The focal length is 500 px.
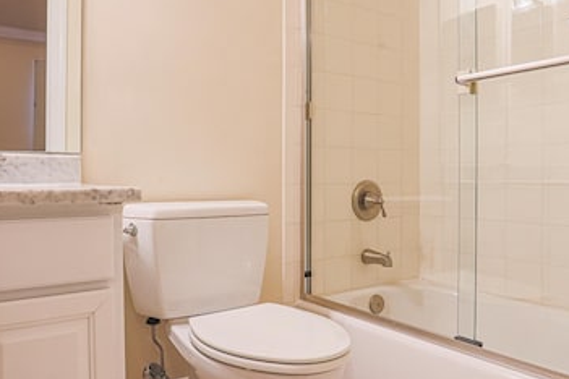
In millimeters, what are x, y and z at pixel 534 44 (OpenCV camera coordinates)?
(885, -514, 1765)

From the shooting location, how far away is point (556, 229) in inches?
70.1

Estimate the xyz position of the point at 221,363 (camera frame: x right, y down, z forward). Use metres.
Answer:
(-0.14, 0.39, 1.12)

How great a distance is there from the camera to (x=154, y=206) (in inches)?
55.8

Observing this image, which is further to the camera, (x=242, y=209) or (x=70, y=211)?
(x=242, y=209)

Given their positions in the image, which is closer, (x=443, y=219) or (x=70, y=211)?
(x=70, y=211)

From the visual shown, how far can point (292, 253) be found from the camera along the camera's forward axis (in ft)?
6.37

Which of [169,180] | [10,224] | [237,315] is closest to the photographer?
[10,224]

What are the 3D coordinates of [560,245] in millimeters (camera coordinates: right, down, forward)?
(978, 198, 1775)

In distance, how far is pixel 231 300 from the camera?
1514 mm

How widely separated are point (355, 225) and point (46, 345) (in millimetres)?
1279

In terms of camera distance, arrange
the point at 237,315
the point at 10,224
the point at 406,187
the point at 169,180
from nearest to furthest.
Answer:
the point at 10,224, the point at 237,315, the point at 169,180, the point at 406,187

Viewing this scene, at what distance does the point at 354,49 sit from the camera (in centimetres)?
195

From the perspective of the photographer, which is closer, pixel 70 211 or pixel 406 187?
pixel 70 211

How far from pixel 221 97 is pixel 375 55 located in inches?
25.6

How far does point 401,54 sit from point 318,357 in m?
1.32

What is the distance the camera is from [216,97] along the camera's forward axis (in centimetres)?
174

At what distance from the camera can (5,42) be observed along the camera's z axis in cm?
138

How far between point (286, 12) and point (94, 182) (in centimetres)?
97

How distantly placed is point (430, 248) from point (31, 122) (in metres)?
1.43

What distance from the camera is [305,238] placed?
1959 mm

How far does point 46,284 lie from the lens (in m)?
0.90

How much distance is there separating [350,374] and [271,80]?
43.1 inches
